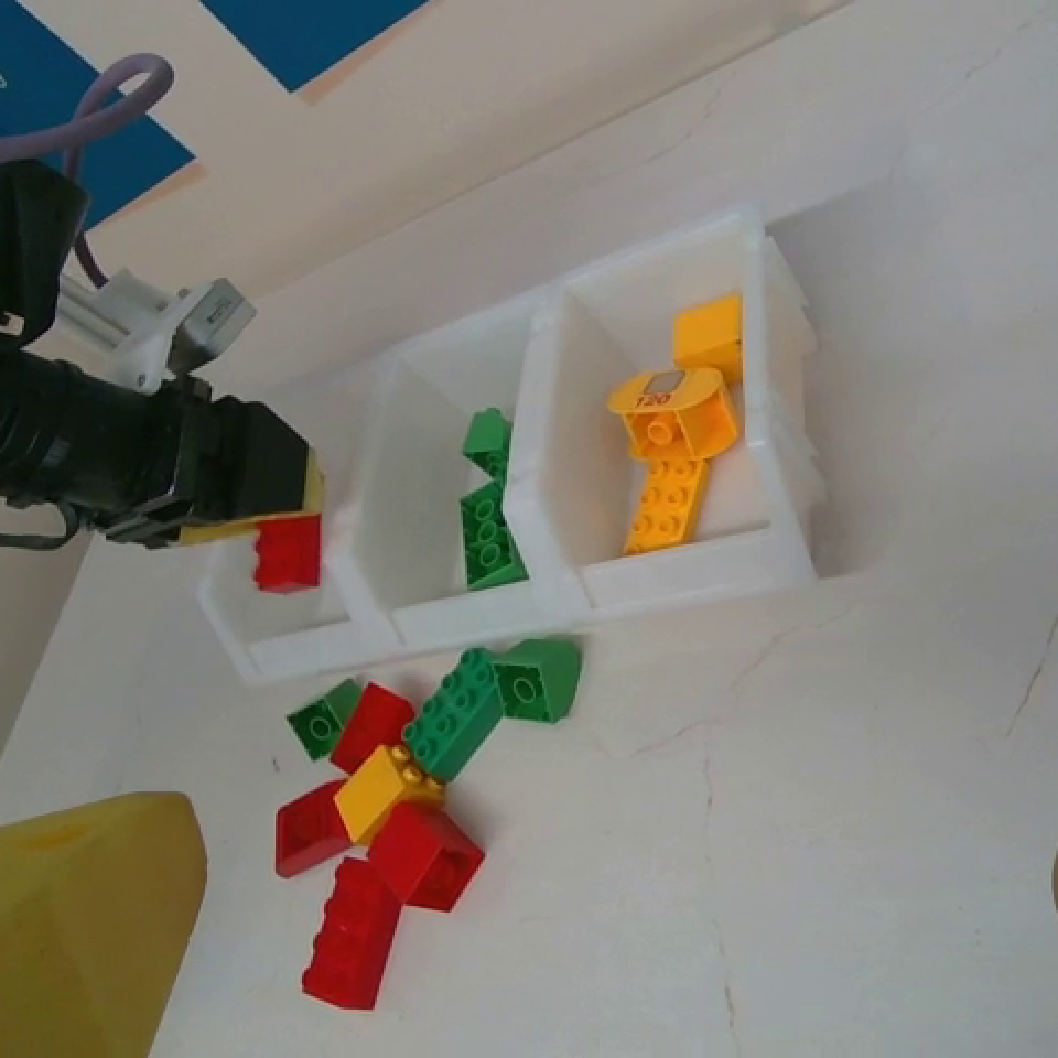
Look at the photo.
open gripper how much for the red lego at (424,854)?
Roughly 4.8 centimeters

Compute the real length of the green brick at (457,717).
Roughly 5.7 centimeters

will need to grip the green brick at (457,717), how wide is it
Roughly 3.5 centimeters

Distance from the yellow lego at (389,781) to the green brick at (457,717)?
Roughly 4.5 centimeters

